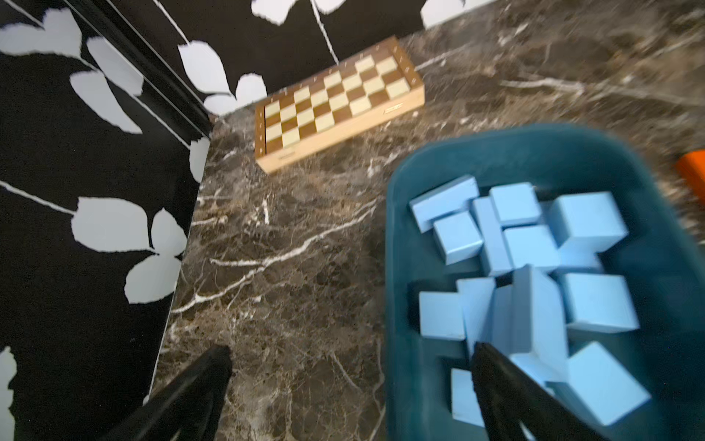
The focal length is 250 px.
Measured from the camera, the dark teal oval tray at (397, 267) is 18.9 centimetres away.
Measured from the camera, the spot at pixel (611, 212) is 16.4 centimetres away.
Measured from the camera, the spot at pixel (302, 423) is 20.9 centimetres away.
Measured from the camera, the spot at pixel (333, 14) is 40.4 centimetres away.
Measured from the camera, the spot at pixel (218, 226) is 35.0 centimetres away.
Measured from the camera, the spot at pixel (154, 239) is 37.0 centimetres away.
